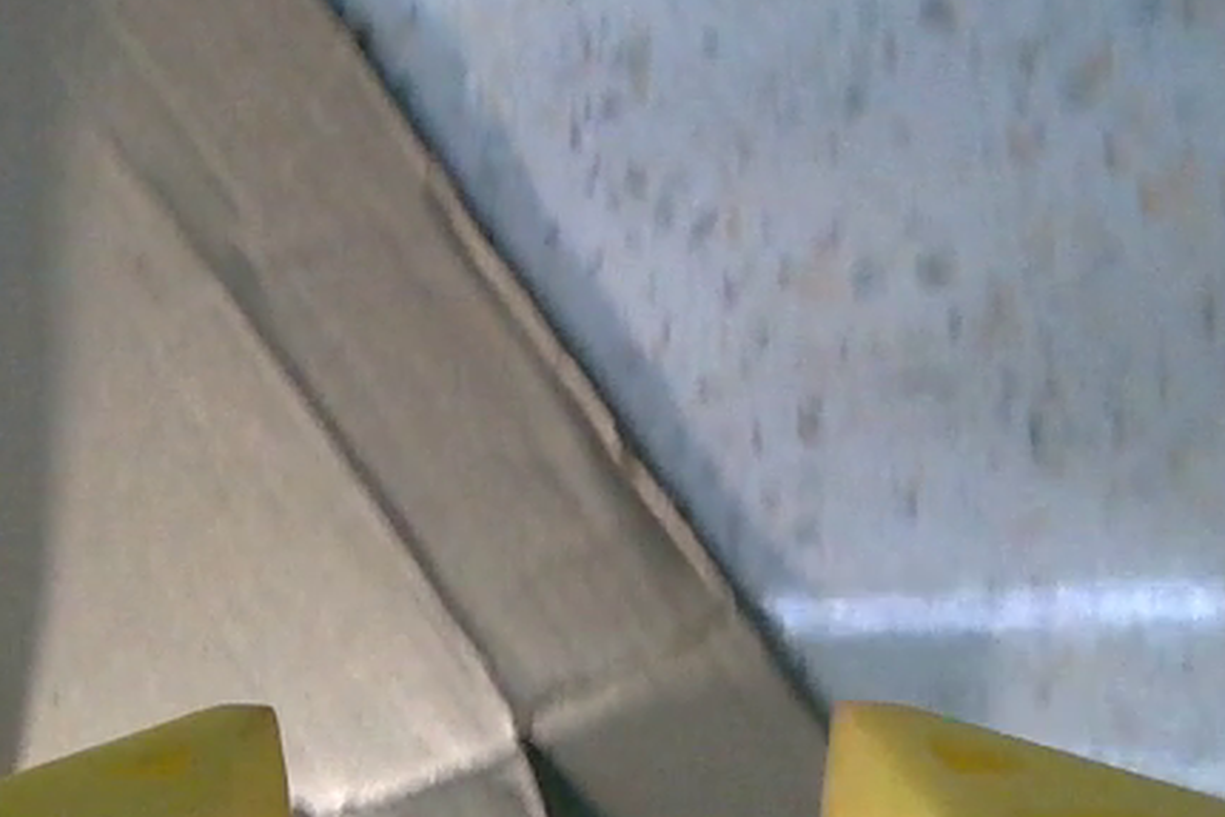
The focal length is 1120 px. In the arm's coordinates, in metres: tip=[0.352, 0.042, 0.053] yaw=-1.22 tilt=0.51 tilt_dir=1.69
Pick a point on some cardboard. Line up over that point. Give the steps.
Cardboard: pixel (129, 394)
Spot straight below the gripper: (734, 529)
Gap right in the image ≈ -0.100 m
Gap up in the image ≈ -0.002 m
Image right, in the arm's axes = (cos(yaw), sin(yaw)) = (cos(-1.22), sin(-1.22)) = (0.344, -0.939)
Image up, in the arm's axes = (-sin(yaw), cos(yaw)) = (0.939, 0.344)
Move = gap right × image right + gap up × image up = -0.100 × (0.344, -0.939) + (-0.002) × (0.939, 0.344) = (-0.036, 0.093) m
Target = tip + move = (0.352, 0.042) + (-0.036, 0.093) = (0.316, 0.135) m
Length of the move = √((-0.036)² + 0.093²) = 0.100 m
Lined up before moving (within 0.02 m)? 0.100 ≥ 0.02, so no
